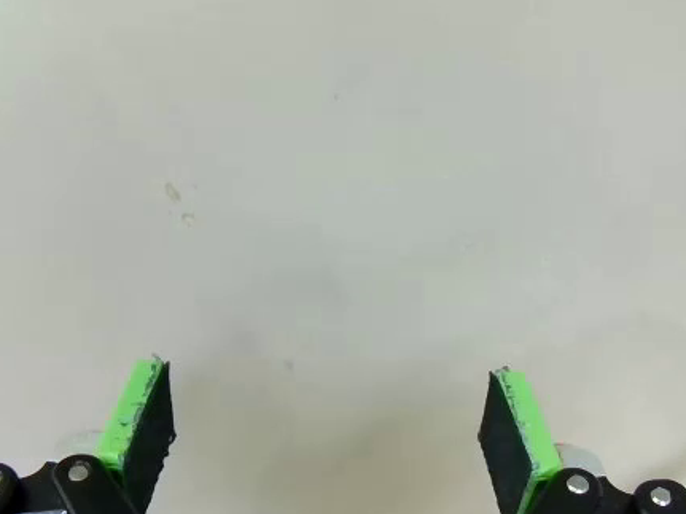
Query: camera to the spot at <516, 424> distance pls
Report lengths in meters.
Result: 0.116 m.
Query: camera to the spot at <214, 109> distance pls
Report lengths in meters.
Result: 0.247 m.
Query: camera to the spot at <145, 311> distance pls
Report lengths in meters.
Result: 0.243 m.
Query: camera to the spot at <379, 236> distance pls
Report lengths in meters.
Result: 0.239 m.
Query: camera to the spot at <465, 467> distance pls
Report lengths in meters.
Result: 0.231 m.
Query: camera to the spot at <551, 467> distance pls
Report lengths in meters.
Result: 0.102 m.
